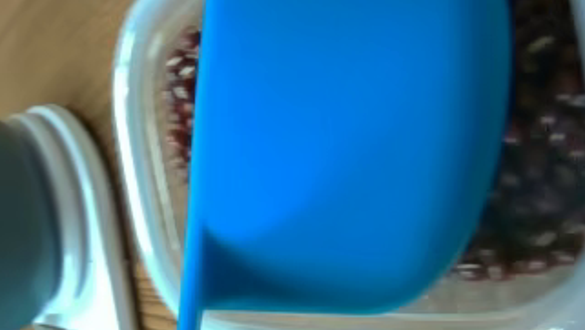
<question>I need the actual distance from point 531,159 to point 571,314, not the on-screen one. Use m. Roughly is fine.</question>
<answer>The distance is about 0.05 m.</answer>
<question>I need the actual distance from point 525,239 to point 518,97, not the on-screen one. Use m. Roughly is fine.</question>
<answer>The distance is about 0.03 m.</answer>
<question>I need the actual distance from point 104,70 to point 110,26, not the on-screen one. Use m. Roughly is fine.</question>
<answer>The distance is about 0.03 m.</answer>
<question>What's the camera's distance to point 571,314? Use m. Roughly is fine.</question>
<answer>0.11 m, roughly.</answer>
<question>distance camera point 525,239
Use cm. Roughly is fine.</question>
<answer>Somewhere near 15 cm.</answer>
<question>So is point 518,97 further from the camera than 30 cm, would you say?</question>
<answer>No.</answer>
